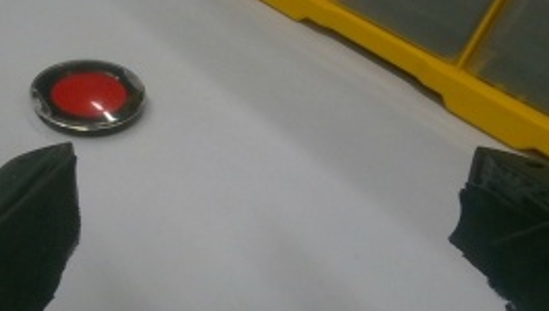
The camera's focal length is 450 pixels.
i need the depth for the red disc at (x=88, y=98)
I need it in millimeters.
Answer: 233 mm.
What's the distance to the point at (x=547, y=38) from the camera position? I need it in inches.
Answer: 11.3 in.
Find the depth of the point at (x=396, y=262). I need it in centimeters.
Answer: 21.5 cm.
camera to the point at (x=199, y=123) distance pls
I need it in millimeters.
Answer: 253 mm.
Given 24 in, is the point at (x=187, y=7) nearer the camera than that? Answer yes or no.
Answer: Yes.
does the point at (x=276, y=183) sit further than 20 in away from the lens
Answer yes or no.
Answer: No.
